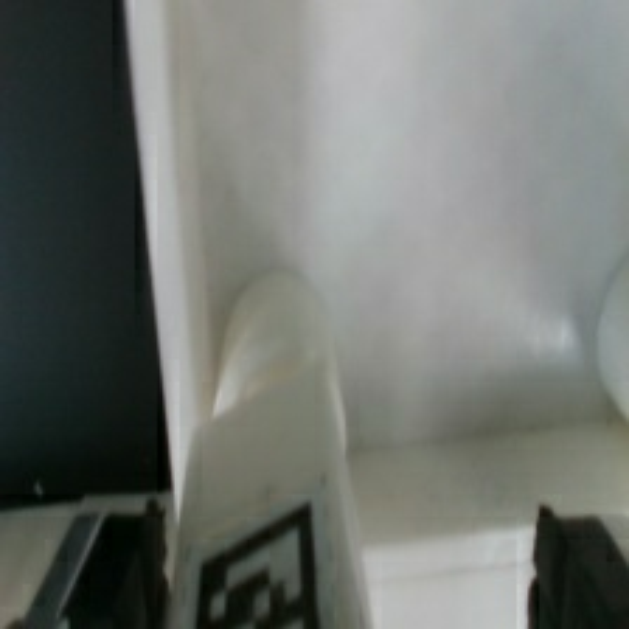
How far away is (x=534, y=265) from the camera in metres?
0.13

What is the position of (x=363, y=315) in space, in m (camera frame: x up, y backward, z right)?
(-0.001, -0.131, 0.013)

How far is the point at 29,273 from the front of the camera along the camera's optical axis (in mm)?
121

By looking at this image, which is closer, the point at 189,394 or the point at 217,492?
the point at 217,492

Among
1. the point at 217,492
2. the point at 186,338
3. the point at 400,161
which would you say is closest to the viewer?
the point at 217,492

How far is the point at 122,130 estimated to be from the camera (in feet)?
0.38

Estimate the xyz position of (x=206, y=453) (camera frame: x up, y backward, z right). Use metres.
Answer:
(-0.015, -0.081, -0.021)

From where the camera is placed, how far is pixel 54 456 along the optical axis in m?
0.13

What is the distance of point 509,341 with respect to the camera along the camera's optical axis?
13.6 cm

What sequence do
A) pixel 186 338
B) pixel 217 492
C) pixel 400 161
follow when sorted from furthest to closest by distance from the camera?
pixel 400 161 > pixel 186 338 > pixel 217 492

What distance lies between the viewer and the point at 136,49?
0.09 metres

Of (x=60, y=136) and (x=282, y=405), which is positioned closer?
(x=282, y=405)

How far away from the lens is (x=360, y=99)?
11.6cm

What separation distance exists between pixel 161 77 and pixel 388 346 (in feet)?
0.25

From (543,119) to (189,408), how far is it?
4.02 inches

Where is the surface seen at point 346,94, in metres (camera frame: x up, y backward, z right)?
(0.032, -0.116, 0.007)

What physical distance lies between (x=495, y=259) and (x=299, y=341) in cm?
6.2

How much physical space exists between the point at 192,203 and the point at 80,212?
31 millimetres

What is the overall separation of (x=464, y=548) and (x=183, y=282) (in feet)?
0.27

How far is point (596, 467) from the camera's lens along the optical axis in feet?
0.43

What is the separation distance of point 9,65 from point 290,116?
69 millimetres

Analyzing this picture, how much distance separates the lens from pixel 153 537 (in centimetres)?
7.9

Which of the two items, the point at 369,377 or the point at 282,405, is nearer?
the point at 282,405
